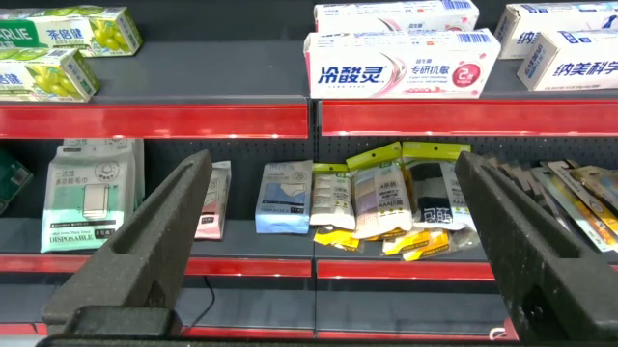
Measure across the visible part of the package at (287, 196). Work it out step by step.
Actual size ≈ 11.4 cm
Opposite edges: (259, 195), (309, 197)
Apparent size = √((309 - 259)² + (197 - 195)²) = 50 px
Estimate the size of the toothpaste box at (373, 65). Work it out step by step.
Actual size ≈ 18.7 cm
Opposite edges: (307, 67), (494, 63)
Apparent size = √((494 - 307)² + (67 - 63)²) = 187 px
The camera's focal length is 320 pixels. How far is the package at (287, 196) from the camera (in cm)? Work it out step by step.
Distance = focal length × actual size / apparent size = 320 × 11.4 / 50 = 73.0 cm
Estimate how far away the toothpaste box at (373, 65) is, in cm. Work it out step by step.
Distance = focal length × actual size / apparent size = 320 × 18.7 / 187 = 32.0 cm
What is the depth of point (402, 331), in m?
0.94
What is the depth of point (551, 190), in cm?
81.1
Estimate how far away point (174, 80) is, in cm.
38.8
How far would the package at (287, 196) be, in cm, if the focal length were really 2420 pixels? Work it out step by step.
Distance = focal length × actual size / apparent size = 2420 × 11.4 / 50 = 551.8 cm
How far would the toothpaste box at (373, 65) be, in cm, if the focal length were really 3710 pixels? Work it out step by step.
Distance = focal length × actual size / apparent size = 3710 × 18.7 / 187 = 371.0 cm
